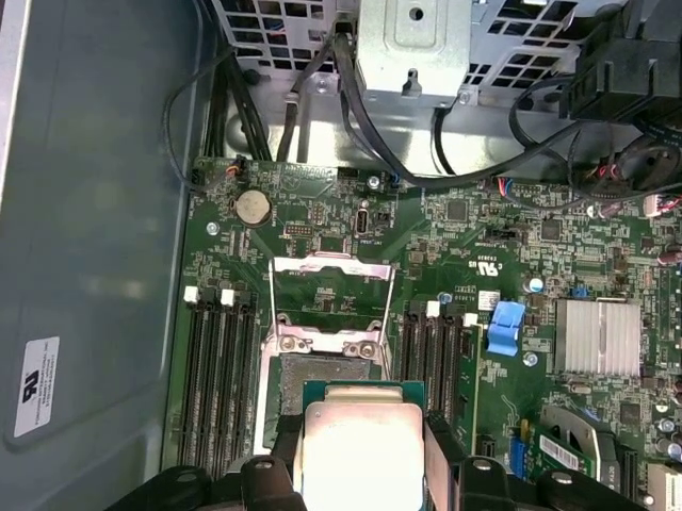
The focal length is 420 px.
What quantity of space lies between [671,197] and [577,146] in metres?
0.068

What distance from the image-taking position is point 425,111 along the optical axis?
10.89 inches

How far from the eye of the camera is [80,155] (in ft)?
0.485

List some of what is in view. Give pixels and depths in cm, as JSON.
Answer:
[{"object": "cpu", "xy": [357, 448], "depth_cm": 14.3}, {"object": "cover", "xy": [333, 299], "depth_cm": 25.1}]

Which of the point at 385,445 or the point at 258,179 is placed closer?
the point at 385,445

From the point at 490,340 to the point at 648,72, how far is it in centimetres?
15.1

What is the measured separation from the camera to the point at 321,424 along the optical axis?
0.146 metres

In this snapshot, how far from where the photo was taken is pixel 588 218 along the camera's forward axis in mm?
258

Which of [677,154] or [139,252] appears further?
[677,154]

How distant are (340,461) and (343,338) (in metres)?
0.100

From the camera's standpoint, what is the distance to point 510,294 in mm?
253

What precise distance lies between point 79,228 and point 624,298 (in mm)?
288

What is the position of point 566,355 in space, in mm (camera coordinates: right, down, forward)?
(129, 54, 238)

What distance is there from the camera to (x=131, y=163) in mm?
188

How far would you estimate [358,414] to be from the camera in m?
0.147

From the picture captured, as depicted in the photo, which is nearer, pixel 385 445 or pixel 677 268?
pixel 385 445

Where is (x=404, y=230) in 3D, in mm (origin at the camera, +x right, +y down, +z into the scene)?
(40, -18, 256)

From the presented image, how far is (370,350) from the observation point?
24.3 centimetres
